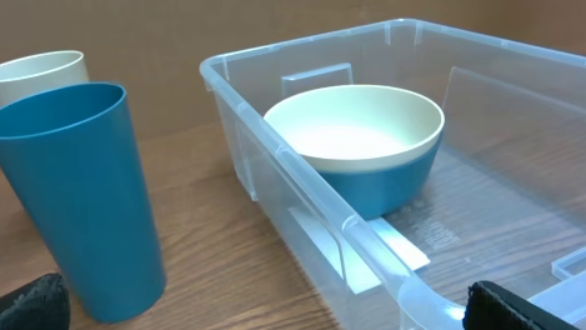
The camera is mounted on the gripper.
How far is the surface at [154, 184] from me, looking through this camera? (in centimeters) 48.2
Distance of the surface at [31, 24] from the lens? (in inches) 18.5
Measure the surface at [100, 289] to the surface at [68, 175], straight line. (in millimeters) 100
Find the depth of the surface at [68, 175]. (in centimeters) 23.5
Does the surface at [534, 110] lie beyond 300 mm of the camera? yes
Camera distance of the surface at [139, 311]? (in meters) 0.314
